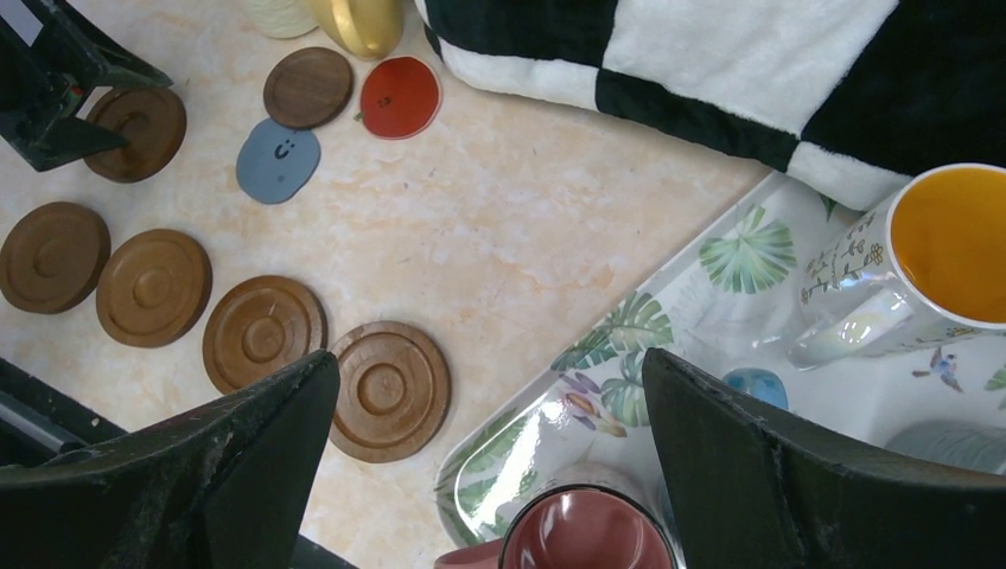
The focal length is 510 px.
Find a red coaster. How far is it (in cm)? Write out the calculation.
Pixel: (400, 95)
Opposite edges: (361, 98), (440, 98)
Span in the image = 440 − 361 = 79 px
Real span ≈ 7.7 cm
Distance from the camera = focal length × real span / span in the image = 510 × 7.7 / 79 = 49.7 cm
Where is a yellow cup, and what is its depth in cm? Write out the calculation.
Pixel: (361, 36)
Opposite edges: (323, 29), (401, 29)
Span in the image = 401 − 323 = 78 px
Real span ≈ 6.9 cm
Distance from the camera = focal length × real span / span in the image = 510 × 6.9 / 78 = 45.1 cm
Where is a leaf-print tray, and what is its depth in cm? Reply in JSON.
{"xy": [711, 311], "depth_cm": 38.1}
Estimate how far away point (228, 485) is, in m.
0.09
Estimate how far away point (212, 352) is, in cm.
43.2
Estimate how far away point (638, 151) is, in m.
0.42
